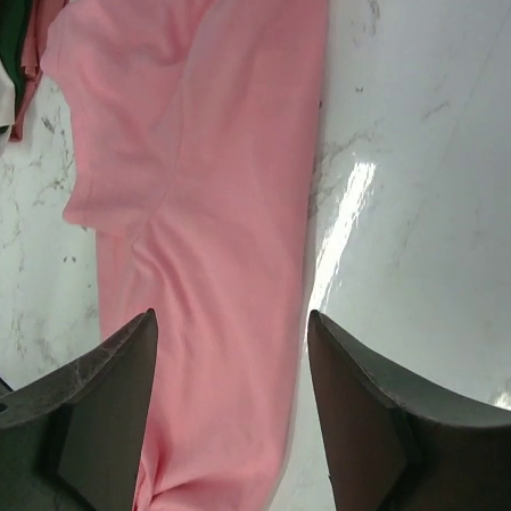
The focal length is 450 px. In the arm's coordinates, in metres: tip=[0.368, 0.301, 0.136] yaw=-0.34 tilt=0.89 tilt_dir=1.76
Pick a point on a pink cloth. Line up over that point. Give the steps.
Pink cloth: at (189, 84)
Going straight down, the gripper lands at: (345, 274)
Offset right in the picture ~ -0.083 m
Offset up in the picture ~ 0.108 m
Picture right, in the arm's axes = (cos(yaw), sin(yaw)) = (cos(-0.34), sin(-0.34)) = (0.943, -0.333)
Picture up, in the arm's axes = (-sin(yaw), cos(yaw)) = (0.333, 0.943)
Move = offset right * picture right + offset up * picture up = -0.083 * (0.943, -0.333) + 0.108 * (0.333, 0.943) = (-0.042, 0.129) m
Goal = tip + move = (0.368, 0.301) + (-0.042, 0.129) = (0.326, 0.430) m
Length of the move = sqrt((-0.042)**2 + 0.129**2) = 0.136 m
Lined up to begin with (within 0.02 m)? 0.136 >= 0.02, so no
